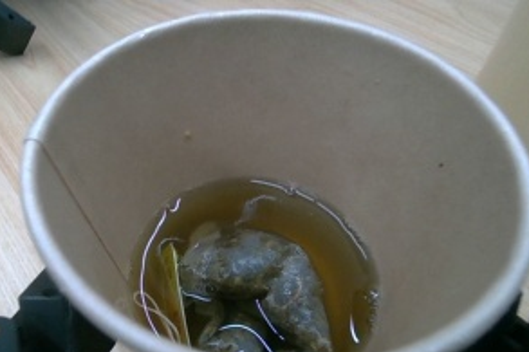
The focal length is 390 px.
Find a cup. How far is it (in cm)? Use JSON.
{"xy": [291, 96], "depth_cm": 9.5}
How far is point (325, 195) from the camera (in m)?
0.108
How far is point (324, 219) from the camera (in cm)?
10.7
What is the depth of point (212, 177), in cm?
11.1
